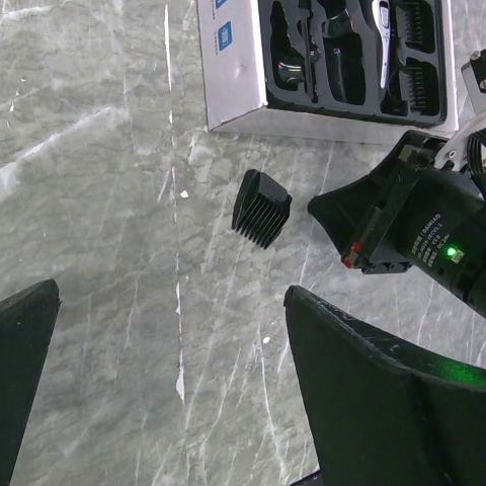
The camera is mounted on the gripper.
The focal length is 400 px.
Query: Does the white box located at (233, 70) appear on the left or right relative to the tool tip?
Result: Measured against the claw, the white box located at (233, 70) lies right.
Query: How far ahead along the tool axis is the white box located at (233, 70) from the TCP?
Result: The forward offset of the white box located at (233, 70) from the gripper's fingertips along the tool axis is 184 mm.
